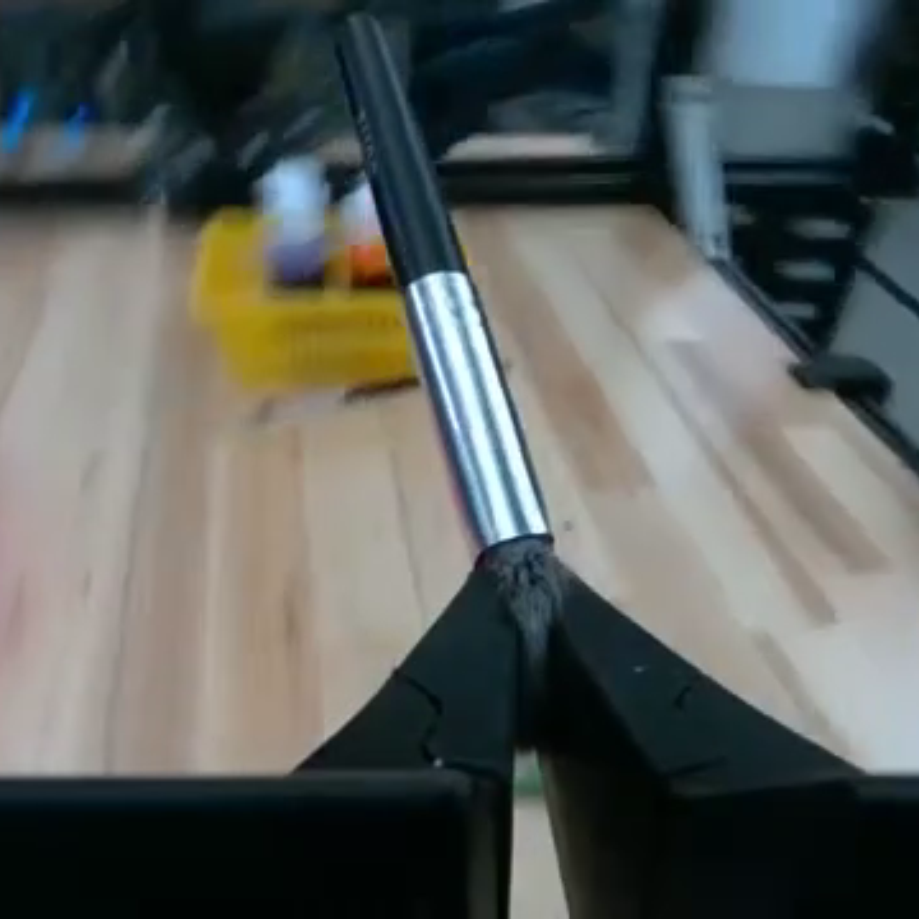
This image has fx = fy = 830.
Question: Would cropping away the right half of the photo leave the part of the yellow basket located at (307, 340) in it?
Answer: yes

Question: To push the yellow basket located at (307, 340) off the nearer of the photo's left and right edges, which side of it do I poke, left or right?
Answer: right

